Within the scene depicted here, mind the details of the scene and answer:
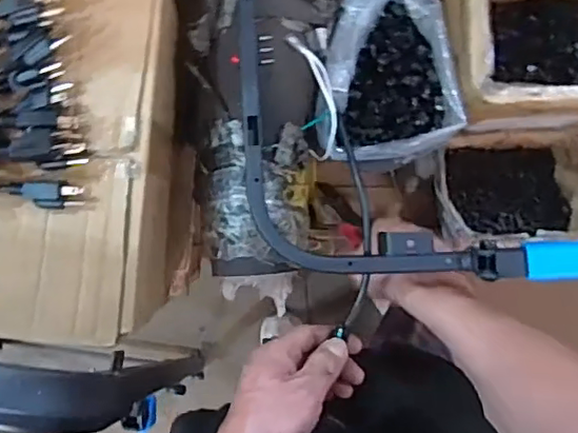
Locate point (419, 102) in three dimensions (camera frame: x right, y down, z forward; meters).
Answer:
(0.127, -0.116, 0.635)

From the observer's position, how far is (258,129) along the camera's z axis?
526mm

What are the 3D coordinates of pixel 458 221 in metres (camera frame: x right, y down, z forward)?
(0.179, 0.004, 0.698)

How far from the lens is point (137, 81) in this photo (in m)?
0.51

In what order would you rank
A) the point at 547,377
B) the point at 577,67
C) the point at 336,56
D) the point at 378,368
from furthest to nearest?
the point at 378,368 → the point at 577,67 → the point at 336,56 → the point at 547,377

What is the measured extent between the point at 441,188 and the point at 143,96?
1.210 ft

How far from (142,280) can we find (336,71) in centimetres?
27.5

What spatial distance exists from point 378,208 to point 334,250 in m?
0.08

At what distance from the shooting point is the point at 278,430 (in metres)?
0.48

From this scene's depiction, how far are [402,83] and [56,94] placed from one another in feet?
1.15

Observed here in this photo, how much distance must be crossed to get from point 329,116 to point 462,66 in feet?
0.43

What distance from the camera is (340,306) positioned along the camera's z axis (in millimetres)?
1393

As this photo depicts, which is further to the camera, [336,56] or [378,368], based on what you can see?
[378,368]

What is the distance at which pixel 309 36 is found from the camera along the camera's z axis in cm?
59.2

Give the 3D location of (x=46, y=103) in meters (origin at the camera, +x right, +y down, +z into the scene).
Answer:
(-0.213, -0.100, 0.496)

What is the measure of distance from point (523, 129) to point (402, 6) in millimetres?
217

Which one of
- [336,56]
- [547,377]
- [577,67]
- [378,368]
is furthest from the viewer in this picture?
[378,368]

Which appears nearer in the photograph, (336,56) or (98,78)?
(98,78)

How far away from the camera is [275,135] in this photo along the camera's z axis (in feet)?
1.83

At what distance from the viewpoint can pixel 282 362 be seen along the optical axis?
519 mm

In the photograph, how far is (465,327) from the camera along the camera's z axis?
526mm

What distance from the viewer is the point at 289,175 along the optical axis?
571 mm

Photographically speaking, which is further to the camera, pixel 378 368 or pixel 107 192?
pixel 378 368
